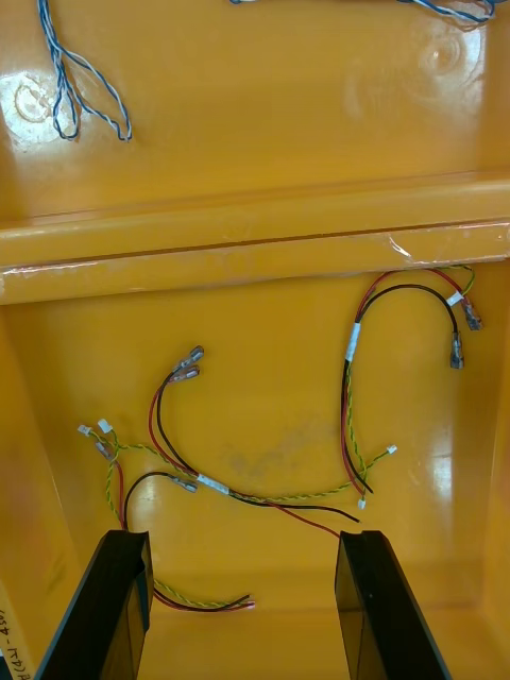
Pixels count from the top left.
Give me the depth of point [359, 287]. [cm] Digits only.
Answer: 24.2
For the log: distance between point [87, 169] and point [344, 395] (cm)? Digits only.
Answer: 19.8
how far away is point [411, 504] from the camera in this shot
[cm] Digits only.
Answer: 28.9
